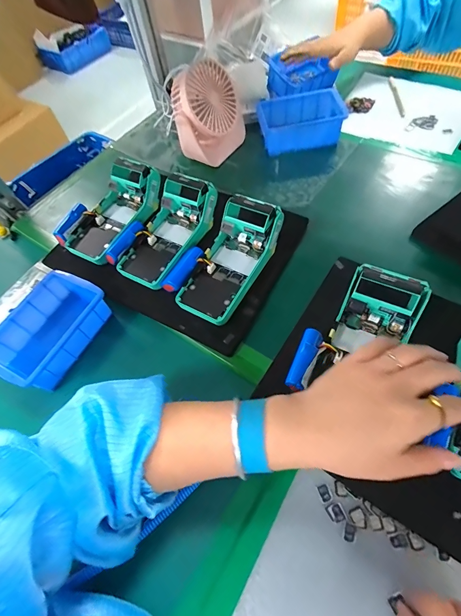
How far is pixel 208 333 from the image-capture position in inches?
15.38

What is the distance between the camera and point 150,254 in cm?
44.7

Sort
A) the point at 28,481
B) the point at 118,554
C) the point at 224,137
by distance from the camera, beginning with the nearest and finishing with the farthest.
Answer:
the point at 28,481
the point at 118,554
the point at 224,137

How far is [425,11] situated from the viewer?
59.2 centimetres

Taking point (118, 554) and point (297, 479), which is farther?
point (297, 479)

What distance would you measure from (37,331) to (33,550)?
0.992 feet

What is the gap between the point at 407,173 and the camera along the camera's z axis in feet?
1.66

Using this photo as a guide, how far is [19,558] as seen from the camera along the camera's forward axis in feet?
0.57

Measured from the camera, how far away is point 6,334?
395 mm

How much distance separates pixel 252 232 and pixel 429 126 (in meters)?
0.44

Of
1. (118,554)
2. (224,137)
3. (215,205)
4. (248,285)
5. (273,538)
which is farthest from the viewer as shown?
(224,137)

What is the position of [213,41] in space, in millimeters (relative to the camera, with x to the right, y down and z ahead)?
(-34, -531, 626)

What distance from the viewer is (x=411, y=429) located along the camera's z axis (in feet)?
0.73

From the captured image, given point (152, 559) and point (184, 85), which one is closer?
point (152, 559)

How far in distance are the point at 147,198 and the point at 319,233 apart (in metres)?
0.27

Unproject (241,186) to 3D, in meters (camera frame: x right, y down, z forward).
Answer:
(0.021, -0.227, 0.584)

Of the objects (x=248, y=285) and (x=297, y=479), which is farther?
(x=248, y=285)

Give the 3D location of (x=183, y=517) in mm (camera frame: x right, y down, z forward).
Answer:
(-47, 209, 314)

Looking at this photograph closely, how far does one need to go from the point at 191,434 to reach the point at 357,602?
0.669 ft

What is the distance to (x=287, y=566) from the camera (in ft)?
0.93

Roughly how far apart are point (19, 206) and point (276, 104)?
48.7cm

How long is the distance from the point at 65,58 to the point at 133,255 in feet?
6.53

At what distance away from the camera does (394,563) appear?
27.7 cm
